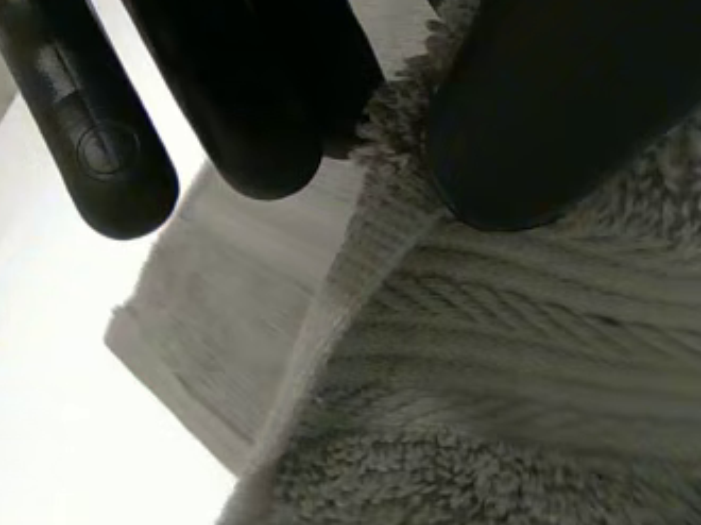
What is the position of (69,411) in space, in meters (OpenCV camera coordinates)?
(-0.132, 0.069, 0.398)

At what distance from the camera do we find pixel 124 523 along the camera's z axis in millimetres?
332

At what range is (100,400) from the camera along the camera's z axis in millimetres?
382

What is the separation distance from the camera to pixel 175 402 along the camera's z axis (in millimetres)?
340

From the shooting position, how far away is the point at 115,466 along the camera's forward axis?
0.352 meters

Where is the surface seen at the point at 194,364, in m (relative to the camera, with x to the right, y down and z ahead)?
(-0.063, 0.041, 0.340)

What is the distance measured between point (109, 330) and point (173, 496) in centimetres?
11.1

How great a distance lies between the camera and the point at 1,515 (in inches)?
15.87

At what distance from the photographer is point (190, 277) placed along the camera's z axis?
14.43 inches

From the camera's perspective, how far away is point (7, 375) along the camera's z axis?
0.463 meters

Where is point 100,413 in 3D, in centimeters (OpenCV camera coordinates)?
(-11.1, 6.7, 37.8)

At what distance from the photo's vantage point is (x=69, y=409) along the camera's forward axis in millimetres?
399

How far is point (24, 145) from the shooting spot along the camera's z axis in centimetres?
60.6
